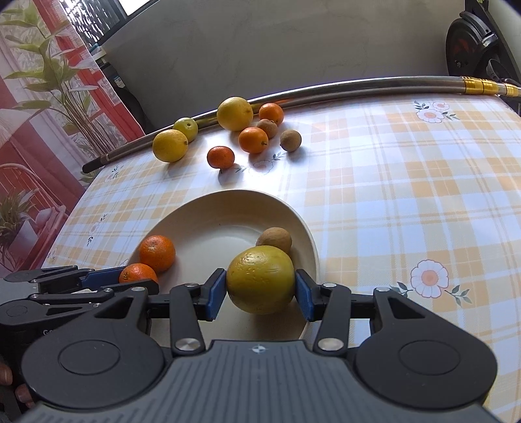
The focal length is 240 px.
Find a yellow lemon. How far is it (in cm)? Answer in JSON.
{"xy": [261, 275], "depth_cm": 12.3}
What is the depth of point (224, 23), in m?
1.01
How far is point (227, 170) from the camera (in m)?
0.31
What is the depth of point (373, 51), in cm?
96.1
